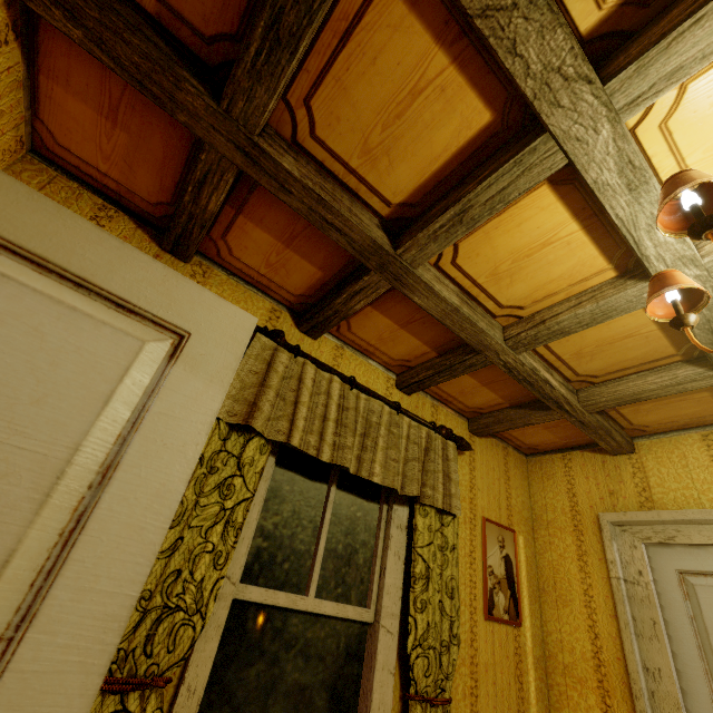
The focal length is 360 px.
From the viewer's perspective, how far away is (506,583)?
261 cm

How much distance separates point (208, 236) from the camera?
1.88 metres

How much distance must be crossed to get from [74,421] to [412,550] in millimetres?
1921

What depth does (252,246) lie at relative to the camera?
6.19 feet

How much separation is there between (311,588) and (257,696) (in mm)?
437

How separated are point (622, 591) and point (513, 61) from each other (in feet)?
10.2

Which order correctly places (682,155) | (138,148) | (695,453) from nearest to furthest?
(682,155) < (138,148) < (695,453)

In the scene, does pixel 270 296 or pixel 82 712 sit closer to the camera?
pixel 82 712

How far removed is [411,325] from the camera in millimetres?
2186

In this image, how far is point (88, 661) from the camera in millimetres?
600

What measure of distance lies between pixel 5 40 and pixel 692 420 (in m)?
4.04

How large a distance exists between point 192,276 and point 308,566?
1.64m

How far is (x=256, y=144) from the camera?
1.31 metres

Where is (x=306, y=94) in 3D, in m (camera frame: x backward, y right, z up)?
(-1.26, -0.18, 0.93)

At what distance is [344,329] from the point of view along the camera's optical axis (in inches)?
91.7

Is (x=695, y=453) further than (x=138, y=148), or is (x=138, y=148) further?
(x=695, y=453)

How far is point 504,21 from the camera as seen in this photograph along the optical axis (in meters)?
0.93

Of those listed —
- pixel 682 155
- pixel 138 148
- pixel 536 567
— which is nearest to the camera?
pixel 682 155

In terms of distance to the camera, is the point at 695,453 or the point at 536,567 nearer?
the point at 695,453

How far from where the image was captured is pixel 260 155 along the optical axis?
52.9 inches

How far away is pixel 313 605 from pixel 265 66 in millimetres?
2235

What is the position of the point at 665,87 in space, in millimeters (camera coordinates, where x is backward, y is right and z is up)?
(-995, 863, 751)

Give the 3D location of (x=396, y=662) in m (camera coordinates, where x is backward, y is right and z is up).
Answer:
(-1.87, 0.21, -1.60)
